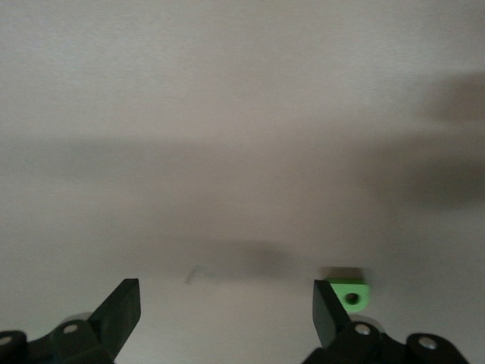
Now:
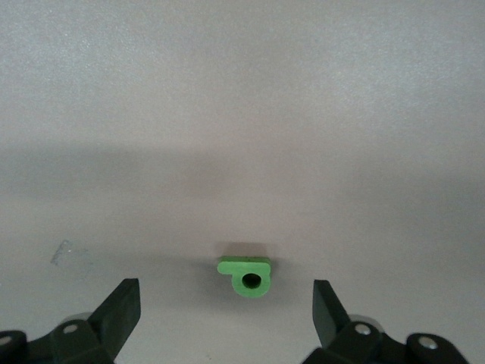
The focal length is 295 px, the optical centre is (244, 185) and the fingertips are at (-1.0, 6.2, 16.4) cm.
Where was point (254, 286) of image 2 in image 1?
[354, 302]
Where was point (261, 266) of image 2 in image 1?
[360, 287]
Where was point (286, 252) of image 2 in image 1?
[380, 275]
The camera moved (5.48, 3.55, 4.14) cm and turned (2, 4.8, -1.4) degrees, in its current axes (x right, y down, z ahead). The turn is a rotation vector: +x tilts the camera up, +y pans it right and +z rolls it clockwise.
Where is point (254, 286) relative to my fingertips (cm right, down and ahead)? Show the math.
In image 1: (354, 302)
Lens distortion: small
Without the rotation = (354, 302) rotated by (-2, -4.8, 1.4) degrees = (325, 313)
Disparity in x = 325 - 254 = 71 px
Pixels from centre = 325 - 244 = 81 px
Depth = (focal length * move right - pixels from centre * move ahead) / disparity = (295 * 5.48 - 81 * 4.14) / 71 = (1616.6 - 335.34) / 71 = 1281.26 / 71 = 18.0 cm
Right of the camera = (x - centre x) * depth / focal length = (254 - 244) * 18.0 / 295 = 0.6 cm
Down from the camera = (y - centre y) * depth / focal length = (286 - 185) * 18.0 / 295 = 6.2 cm
Offset = (right, down, depth) - fingertips = (0.6, 6.2, 18.0) - (-1.0, 6.2, 16.4) = (1.6, 0.0, 1.6) cm
Is that point where the fingertips would close? no
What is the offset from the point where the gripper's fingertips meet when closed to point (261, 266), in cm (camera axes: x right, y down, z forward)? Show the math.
In image 1: (360, 287)
Lens distortion: small
Without the rotation = (360, 287) rotated by (-2, -4.8, 1.4) degrees = (331, 298)
Disparity in x = 331 - 261 = 70 px
Pixels from centre = 331 - 244 = 87 px
Depth = (focal length * move right - pixels from centre * move ahead) / disparity = (295 * 5.48 - 87 * 4.14) / 70 = (1616.6 - 360.18) / 70 = 1256.42 / 70 = 17.9 cm
Right of the camera = (x - centre x) * depth / focal length = (261 - 244) * 17.9 / 295 = 1.0 cm
Down from the camera = (y - centre y) * depth / focal length = (266 - 185) * 17.9 / 295 = 4.9 cm
Offset = (right, down, depth) - fingertips = (1.0, 4.9, 17.9) - (-1.0, 6.2, 16.4) = (2.0, -1.3, 1.5) cm
Is that point where the fingertips would close? no
